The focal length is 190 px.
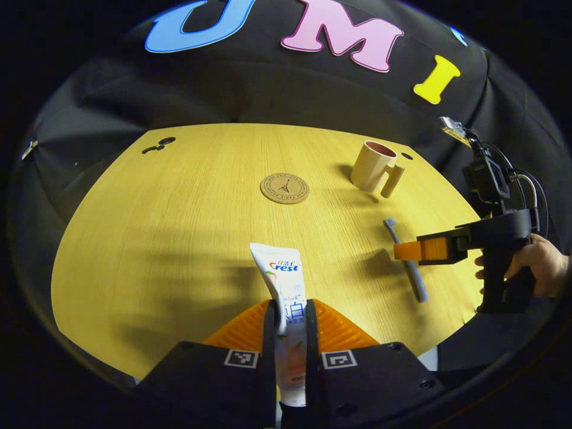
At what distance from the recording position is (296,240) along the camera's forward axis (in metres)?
0.277

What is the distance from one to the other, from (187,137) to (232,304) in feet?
1.684

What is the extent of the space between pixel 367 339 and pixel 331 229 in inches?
9.40

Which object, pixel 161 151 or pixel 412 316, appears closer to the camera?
pixel 412 316

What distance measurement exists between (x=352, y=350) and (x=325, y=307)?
58 mm

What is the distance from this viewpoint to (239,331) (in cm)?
8.5

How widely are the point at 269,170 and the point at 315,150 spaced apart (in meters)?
0.178

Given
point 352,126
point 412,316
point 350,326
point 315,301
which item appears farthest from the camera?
point 352,126

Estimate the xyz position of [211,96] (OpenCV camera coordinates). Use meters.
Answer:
(-0.233, -0.415, 0.450)

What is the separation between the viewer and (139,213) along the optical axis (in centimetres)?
26.0

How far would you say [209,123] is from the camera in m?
0.544

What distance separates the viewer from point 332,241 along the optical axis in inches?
11.28

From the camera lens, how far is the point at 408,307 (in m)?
0.213

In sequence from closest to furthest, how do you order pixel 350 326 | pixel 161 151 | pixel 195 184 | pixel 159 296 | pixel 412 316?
pixel 350 326 < pixel 159 296 < pixel 412 316 < pixel 195 184 < pixel 161 151

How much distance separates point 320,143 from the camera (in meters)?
0.529

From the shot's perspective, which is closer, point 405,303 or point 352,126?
point 405,303

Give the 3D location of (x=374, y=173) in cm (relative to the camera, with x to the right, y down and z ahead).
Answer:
(18.3, -10.0, 36.0)

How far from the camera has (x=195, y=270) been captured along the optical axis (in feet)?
0.709

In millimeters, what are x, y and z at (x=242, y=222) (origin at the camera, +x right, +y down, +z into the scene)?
(-66, 14, 285)

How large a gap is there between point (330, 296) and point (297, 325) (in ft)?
0.435

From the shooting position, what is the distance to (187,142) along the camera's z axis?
0.443 m

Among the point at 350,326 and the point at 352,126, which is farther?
the point at 352,126

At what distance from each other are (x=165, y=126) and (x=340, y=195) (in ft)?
2.059
